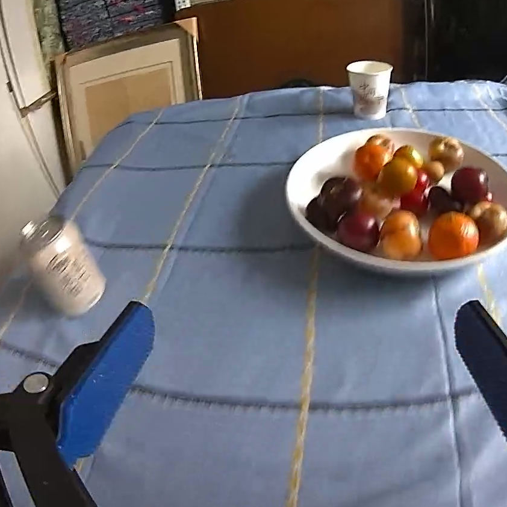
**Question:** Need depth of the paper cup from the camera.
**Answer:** roughly 56.4 cm

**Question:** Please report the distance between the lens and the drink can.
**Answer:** roughly 27.5 cm

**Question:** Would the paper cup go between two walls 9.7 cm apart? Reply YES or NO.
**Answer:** YES

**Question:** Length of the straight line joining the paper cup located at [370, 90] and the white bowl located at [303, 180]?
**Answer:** roughly 23.7 cm

